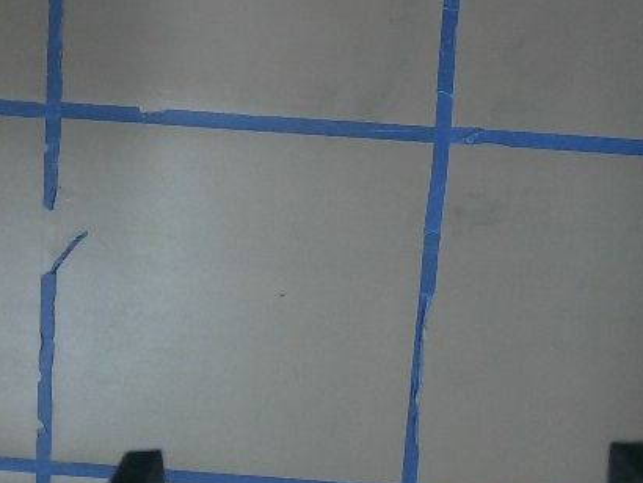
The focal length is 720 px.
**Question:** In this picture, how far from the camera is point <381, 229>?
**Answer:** approx. 46.3 centimeters

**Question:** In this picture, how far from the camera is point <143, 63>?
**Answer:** approx. 44.9 centimeters

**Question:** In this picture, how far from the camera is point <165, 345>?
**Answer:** approx. 48.3 centimeters

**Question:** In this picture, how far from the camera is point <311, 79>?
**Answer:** approx. 44.7 centimeters

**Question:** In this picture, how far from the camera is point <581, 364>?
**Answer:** approx. 47.4 centimeters

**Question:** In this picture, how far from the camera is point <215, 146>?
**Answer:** approx. 45.7 centimeters

